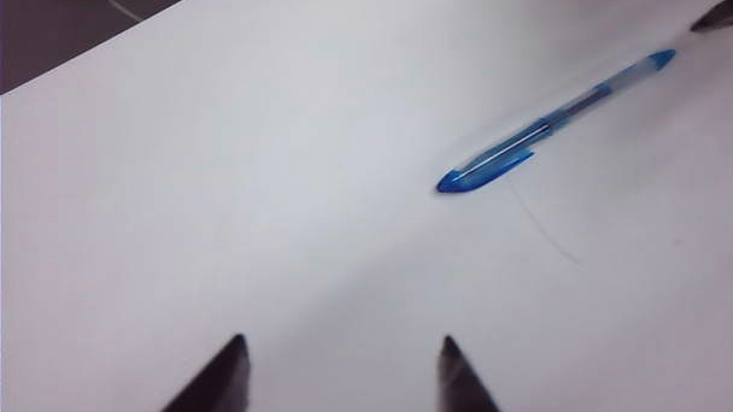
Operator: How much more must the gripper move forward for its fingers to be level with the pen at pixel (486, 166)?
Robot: It's 17.3 centimetres.
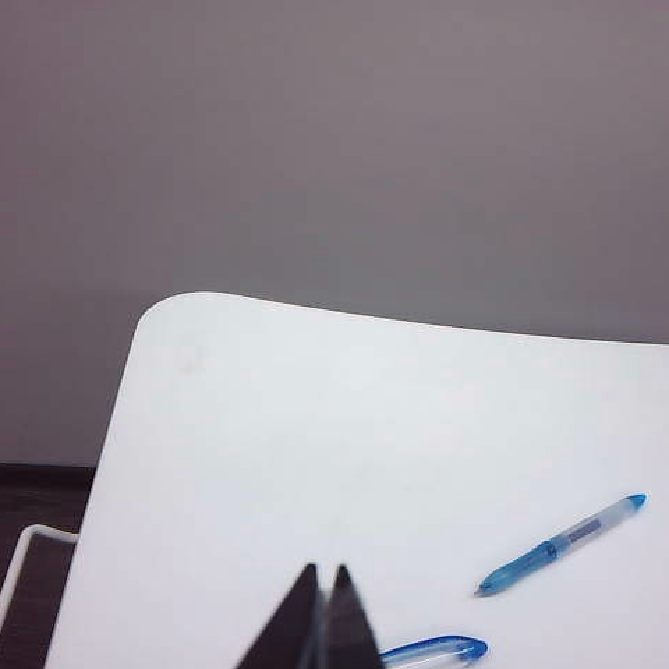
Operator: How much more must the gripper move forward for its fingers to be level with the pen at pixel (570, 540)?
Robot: It's 18.8 centimetres.
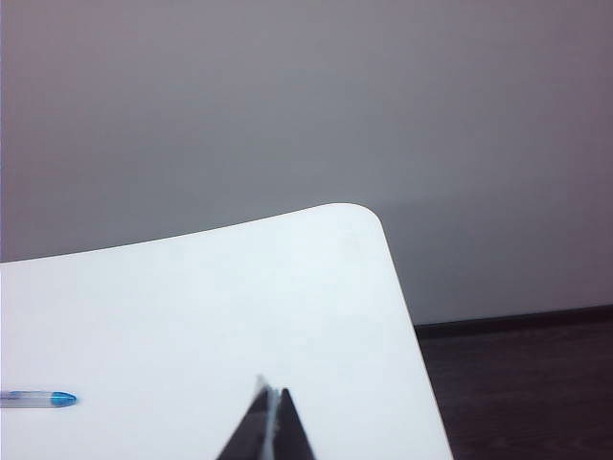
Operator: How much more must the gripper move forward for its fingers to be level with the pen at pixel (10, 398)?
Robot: It's 15.4 centimetres.
